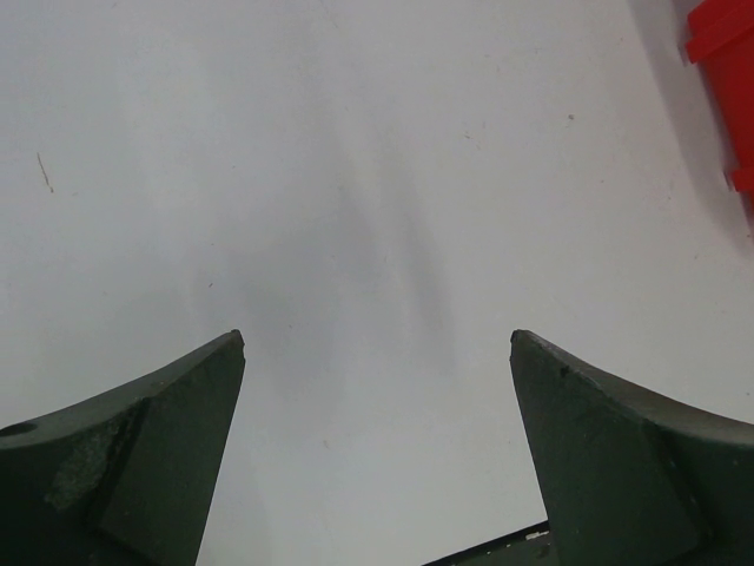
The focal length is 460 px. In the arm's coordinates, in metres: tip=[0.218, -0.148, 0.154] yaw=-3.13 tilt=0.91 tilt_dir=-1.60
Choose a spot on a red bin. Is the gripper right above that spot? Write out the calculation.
Red bin: at (721, 24)
Going straight down, the gripper lands at: (367, 320)
Error right in the image ≈ 0.212 m
Error up in the image ≈ 0.177 m
Image right, in the arm's axes = (cos(yaw), sin(yaw)) = (cos(-3.13), sin(-3.13)) = (-1.000, -0.012)
Image up, in the arm's axes = (-sin(yaw), cos(yaw)) = (0.012, -1.000)
Move = error right · image right + error up · image up = 0.212 · (-1.000, -0.012) + 0.177 · (0.012, -1.000) = (-0.210, -0.180) m
Target = tip + move = (0.218, -0.148) + (-0.210, -0.180) = (0.008, -0.328) m
Length of the move = √((-0.210)² + (-0.180)²) = 0.277 m
Lined up (within 0.02 m)? 0.277 ≥ 0.02, so no
